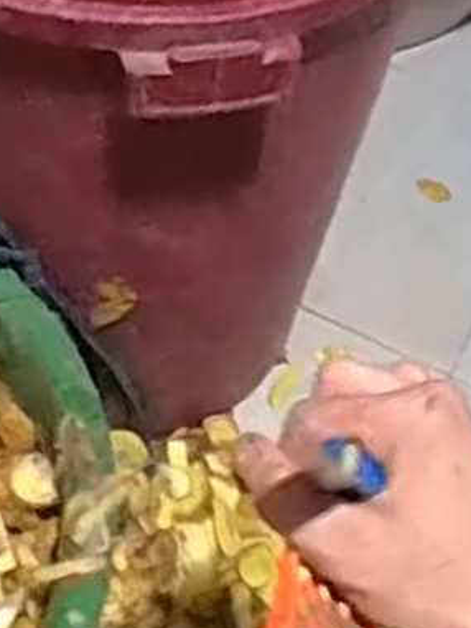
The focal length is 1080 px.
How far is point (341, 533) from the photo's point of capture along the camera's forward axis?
368 millimetres

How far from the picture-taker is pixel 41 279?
0.776m

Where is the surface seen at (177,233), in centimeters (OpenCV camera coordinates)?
(-4.1, -5.6, 75.6)

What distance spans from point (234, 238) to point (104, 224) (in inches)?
4.32

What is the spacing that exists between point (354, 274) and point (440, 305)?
9.8cm

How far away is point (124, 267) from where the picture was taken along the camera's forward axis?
0.786 meters

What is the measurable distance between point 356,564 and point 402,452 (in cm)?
4.1

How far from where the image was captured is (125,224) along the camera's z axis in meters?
0.737

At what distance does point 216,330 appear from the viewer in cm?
94.6

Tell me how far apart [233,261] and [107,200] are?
152mm

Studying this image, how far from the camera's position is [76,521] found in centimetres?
66.6

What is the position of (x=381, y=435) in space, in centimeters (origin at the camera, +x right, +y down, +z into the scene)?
(5.0, 4.2, 37.6)

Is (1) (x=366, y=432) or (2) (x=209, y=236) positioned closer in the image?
(1) (x=366, y=432)

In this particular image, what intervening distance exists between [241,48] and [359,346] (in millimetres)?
572

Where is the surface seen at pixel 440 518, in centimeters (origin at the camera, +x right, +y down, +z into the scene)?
(6.9, 6.9, 36.8)

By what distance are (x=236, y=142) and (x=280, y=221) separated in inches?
5.93

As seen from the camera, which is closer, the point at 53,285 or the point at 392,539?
the point at 392,539

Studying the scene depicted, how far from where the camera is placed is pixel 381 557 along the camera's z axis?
14.47 inches

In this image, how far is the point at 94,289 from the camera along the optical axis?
79.3cm

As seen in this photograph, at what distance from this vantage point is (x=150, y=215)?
735 millimetres
